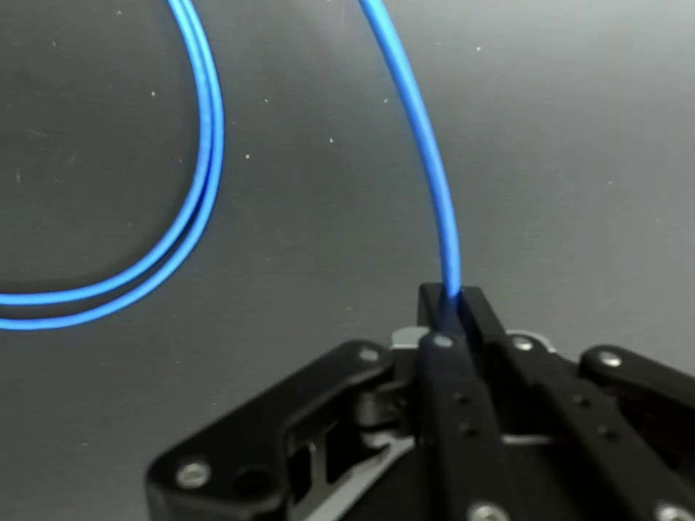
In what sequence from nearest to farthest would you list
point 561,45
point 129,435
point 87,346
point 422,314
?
point 422,314
point 561,45
point 87,346
point 129,435

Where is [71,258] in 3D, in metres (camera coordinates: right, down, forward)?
(-0.161, -0.001, 0.312)

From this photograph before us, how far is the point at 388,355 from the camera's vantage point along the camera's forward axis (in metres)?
0.122

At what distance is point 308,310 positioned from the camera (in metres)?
0.316

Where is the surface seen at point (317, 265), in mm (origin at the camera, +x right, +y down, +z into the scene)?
(-17, 3, 306)

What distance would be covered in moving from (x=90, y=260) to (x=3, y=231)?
1.96 inches

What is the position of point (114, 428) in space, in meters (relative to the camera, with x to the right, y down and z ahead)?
(-0.155, 0.111, 0.355)

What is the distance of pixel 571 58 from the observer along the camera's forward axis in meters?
0.260

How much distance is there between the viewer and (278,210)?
295 mm

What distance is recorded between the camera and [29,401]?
0.350 metres

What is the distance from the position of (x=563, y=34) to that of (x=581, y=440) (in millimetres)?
229

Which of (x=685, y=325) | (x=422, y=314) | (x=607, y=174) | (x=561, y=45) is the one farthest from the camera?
(x=685, y=325)

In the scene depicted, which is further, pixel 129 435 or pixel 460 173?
pixel 129 435

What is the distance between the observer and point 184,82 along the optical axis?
0.274m

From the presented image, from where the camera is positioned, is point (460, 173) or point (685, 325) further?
point (685, 325)

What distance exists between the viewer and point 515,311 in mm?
309

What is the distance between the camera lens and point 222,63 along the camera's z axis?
0.883ft

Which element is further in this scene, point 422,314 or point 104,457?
point 104,457

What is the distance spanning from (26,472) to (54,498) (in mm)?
27

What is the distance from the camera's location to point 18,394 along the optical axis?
1.141ft

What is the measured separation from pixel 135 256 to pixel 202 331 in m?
0.059

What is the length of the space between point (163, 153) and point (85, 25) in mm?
70

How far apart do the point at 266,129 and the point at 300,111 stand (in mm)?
20
